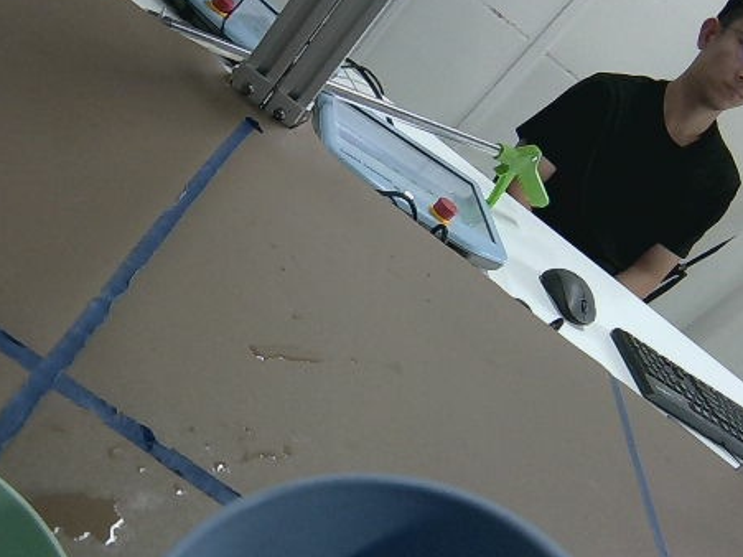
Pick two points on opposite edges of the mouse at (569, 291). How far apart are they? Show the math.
Actual size ≈ 8.9 cm
Edges: (555, 269), (588, 322)
Size in the image = √((588 - 555)² + (322 - 269)²) = 62 px
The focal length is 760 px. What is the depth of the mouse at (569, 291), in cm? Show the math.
Depth = focal length · actual size / size in the image = 760 · 8.9 / 62 = 109.1 cm
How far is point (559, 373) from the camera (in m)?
0.626
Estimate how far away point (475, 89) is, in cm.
247.5
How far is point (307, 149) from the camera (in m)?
0.626
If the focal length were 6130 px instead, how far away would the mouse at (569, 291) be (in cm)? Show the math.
Depth = focal length · actual size / size in the image = 6130 · 8.9 / 62 = 880.0 cm
